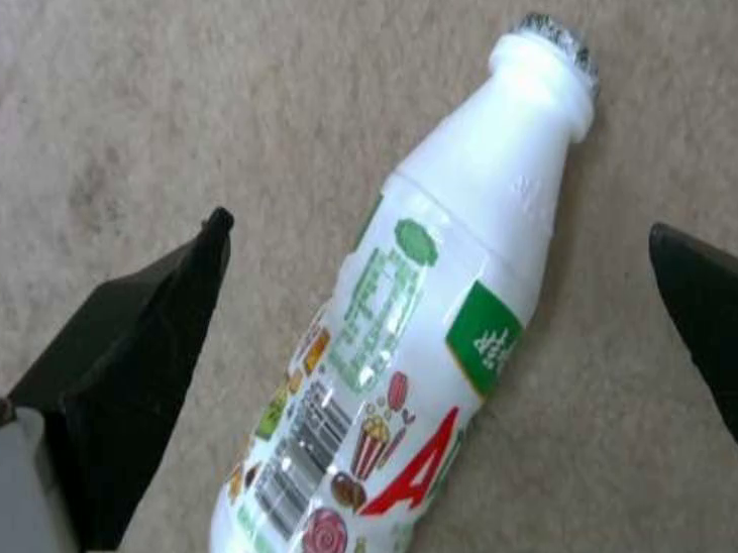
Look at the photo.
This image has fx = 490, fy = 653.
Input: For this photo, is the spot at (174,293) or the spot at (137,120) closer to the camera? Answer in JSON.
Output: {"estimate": "spot at (174,293)"}
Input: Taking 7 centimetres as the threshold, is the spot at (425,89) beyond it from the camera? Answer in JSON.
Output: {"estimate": true}
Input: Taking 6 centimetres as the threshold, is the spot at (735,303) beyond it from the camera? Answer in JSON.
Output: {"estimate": true}
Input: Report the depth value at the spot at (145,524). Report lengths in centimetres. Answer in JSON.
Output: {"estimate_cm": 19.1}
